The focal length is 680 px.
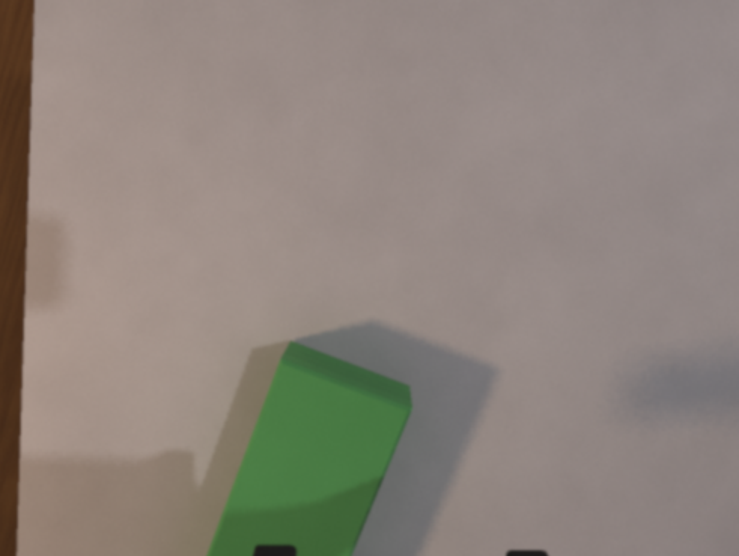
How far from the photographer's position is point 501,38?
17.9 centimetres

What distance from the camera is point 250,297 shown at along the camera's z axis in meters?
0.191

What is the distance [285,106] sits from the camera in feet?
0.600

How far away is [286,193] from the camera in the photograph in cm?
18.6

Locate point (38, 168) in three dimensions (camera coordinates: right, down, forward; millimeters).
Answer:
(-91, -30, 187)

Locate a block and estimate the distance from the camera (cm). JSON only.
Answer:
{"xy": [312, 463], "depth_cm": 17.5}

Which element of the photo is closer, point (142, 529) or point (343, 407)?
point (343, 407)

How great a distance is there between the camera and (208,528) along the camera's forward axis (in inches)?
7.91

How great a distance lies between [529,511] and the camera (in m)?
0.198

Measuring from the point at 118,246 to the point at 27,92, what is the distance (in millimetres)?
806

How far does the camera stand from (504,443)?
0.641 ft

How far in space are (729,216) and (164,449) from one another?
172 millimetres

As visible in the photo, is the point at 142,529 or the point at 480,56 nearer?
the point at 480,56

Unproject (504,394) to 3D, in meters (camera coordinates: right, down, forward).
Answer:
(0.039, 0.033, 0.193)

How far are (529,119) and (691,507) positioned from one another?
4.78 inches

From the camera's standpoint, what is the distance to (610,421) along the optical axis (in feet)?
0.635

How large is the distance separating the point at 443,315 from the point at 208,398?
7.2 cm
